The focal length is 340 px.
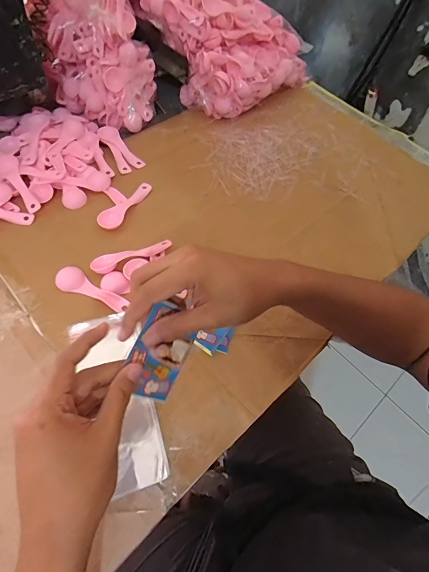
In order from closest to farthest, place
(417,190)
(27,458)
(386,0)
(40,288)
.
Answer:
(27,458)
(40,288)
(417,190)
(386,0)

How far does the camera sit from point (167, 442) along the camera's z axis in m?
0.37

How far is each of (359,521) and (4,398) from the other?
0.43 meters

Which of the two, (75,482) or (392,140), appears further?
(392,140)

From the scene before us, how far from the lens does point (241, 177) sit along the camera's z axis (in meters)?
0.58

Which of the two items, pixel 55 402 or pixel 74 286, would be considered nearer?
pixel 55 402

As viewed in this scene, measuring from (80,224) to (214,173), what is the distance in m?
0.24

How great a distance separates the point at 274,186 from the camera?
57.8cm

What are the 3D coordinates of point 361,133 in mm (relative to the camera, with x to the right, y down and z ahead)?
(302, -314, 691)

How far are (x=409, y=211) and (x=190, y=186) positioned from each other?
379 millimetres

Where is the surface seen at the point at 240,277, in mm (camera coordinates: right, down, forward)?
(22, -8, 290)

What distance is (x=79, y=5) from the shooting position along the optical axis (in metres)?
0.49

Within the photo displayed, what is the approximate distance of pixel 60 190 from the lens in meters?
0.53

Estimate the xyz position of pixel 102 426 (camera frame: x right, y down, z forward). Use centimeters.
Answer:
(-8.6, 10.7, 26.6)

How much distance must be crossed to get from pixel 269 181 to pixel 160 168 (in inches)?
7.44

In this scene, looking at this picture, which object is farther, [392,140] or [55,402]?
[392,140]

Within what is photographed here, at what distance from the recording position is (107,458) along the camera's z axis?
0.860 ft

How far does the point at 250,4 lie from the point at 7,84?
18.34 inches

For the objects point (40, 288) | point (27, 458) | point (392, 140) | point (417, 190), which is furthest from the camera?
point (392, 140)

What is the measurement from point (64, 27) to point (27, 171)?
0.24m

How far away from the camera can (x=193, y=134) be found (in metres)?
0.64

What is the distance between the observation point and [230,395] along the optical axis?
39.7 centimetres

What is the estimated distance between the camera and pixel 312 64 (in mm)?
1138
